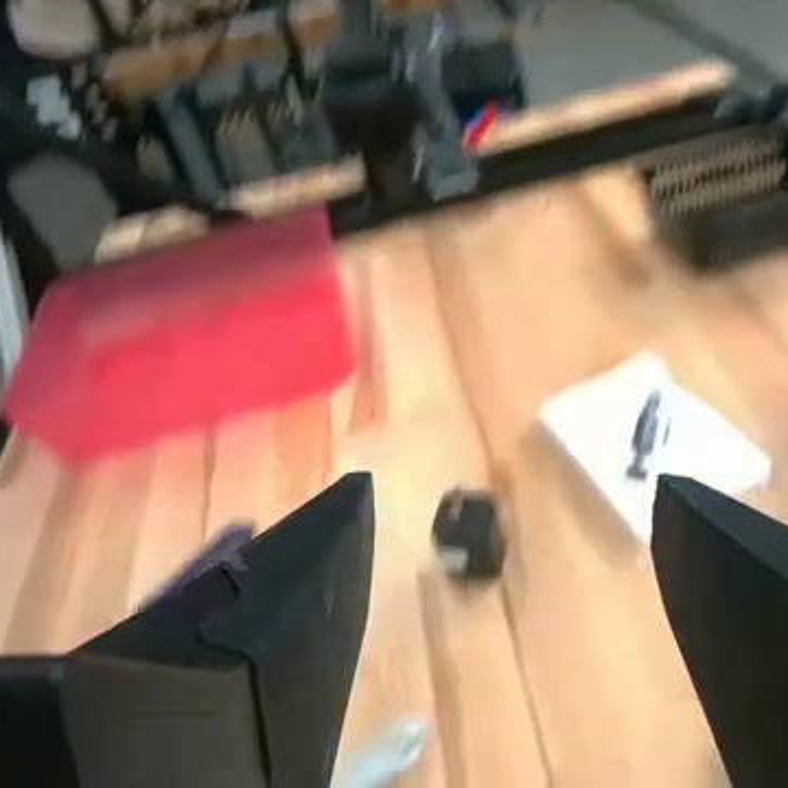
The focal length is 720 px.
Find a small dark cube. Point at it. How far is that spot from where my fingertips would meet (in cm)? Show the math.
Where the fingertips would meet: at (526, 512), depth ≈ 10.9 cm
Small dark cube: at (469, 539), depth ≈ 36.6 cm
Forward = object depth - fingertip depth = 36.6 - 10.9 = 25.7 cm
Right of the fingertips ≈ -0.4 cm
Down from the fingertips ≈ 5.8 cm
Total distance = √(forward² + right² + down²) = √(25.7² + (-0.4)² + 5.8²) = 26.3 cm
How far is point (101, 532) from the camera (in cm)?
47.9
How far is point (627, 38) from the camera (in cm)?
329.2
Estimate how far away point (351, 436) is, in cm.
49.8
